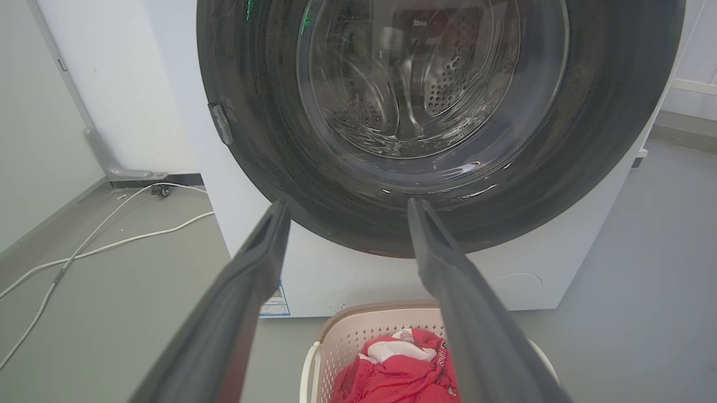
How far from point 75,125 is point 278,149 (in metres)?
1.013

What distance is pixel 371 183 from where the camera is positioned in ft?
1.342

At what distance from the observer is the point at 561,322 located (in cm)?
58.7

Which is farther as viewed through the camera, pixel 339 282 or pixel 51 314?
pixel 51 314

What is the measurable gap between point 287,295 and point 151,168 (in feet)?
2.830

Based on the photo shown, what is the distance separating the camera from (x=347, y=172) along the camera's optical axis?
39.9 cm

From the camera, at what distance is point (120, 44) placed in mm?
814

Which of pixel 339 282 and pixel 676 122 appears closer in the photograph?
pixel 339 282

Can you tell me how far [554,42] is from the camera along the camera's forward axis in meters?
0.305

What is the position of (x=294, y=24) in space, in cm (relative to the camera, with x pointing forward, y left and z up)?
(30.0, 6.8, 18.8)

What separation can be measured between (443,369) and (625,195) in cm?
89.7

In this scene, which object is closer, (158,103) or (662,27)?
(662,27)

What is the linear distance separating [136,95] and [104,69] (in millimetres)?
109

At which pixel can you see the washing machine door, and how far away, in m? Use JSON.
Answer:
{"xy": [611, 131], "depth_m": 0.318}

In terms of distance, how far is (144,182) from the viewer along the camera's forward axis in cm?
107.3

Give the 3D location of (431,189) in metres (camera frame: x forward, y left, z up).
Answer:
(0.410, -0.102, 0.018)

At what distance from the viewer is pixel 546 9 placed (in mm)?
289

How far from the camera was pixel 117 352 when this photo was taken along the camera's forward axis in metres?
0.585
